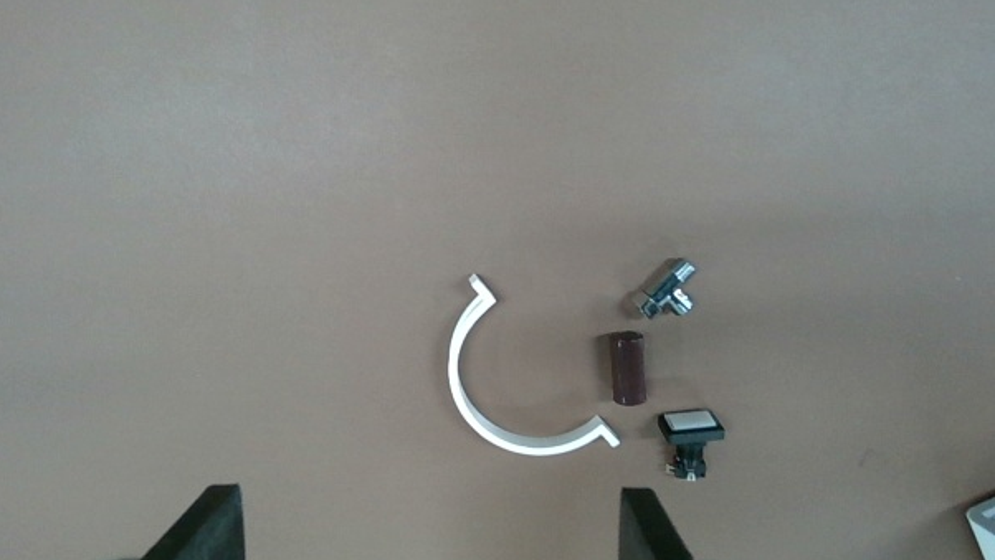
<question>Before grasping the brown cylinder, should you move the gripper right? True or false?</question>
<answer>true</answer>
<question>How far is the brown cylinder from me, looking through this camera? A rough figure will do.</question>
<answer>about 554 millimeters</answer>
